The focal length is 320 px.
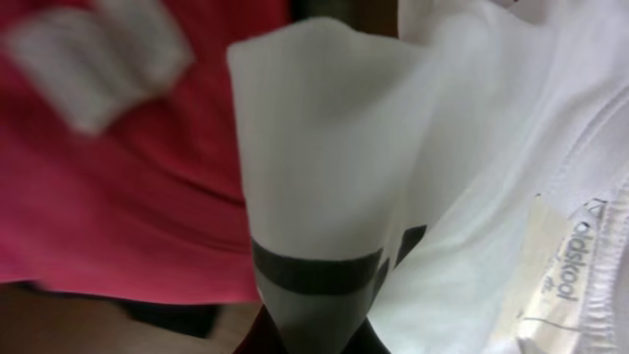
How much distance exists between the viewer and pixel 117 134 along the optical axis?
11.2 cm

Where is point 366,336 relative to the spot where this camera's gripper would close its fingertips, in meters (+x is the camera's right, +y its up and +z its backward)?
(0.010, 0.004, 0.035)

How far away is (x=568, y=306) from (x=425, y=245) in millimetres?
70

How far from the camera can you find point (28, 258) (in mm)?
124

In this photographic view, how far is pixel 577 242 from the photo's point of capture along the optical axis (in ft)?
0.478

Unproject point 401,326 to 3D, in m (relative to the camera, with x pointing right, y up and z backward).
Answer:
(0.040, -0.071, -0.150)

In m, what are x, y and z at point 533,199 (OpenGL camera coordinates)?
(0.107, -0.010, -0.155)

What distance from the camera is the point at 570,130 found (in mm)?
145

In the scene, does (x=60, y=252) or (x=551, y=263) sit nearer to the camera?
(x=60, y=252)

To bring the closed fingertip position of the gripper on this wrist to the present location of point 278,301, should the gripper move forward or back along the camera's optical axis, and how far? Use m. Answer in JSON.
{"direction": "back", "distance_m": 0.020}

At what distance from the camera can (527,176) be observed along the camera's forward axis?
15.3cm

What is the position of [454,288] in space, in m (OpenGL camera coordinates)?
(0.067, -0.054, -0.154)

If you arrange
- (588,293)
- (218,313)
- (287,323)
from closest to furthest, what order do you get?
(287,323)
(588,293)
(218,313)

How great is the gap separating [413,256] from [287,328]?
0.326 ft

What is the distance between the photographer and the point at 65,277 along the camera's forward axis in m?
0.128

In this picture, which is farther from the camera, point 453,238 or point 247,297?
point 453,238

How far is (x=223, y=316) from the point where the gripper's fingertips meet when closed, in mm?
141

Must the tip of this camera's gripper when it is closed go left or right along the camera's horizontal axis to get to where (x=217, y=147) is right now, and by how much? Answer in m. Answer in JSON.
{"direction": "left", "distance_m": 0.035}

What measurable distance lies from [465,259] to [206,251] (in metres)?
0.119

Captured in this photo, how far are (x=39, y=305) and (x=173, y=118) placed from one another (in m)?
0.233

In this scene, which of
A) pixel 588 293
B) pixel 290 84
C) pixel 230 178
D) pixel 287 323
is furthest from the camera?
pixel 588 293

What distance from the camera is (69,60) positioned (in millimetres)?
107

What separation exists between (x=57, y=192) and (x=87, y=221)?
1.4cm

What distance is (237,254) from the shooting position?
125 mm

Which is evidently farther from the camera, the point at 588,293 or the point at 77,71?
the point at 588,293

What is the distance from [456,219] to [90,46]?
162 mm

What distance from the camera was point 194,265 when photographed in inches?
4.96
